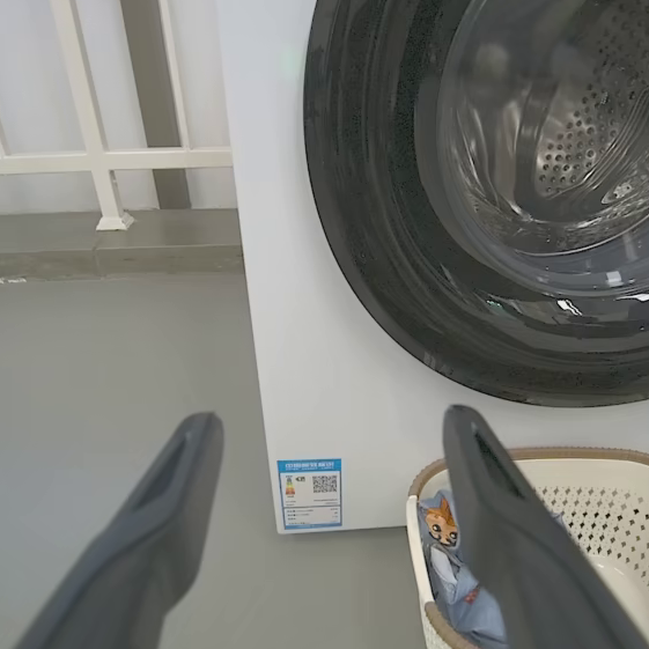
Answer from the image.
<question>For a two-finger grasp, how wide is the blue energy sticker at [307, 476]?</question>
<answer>roughly 2.5 in</answer>
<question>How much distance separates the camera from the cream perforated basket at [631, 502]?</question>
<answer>roughly 23.0 in</answer>
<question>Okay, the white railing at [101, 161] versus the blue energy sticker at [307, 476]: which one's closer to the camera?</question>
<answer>the blue energy sticker</answer>
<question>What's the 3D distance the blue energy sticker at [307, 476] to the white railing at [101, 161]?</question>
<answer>roughly 33.9 in</answer>
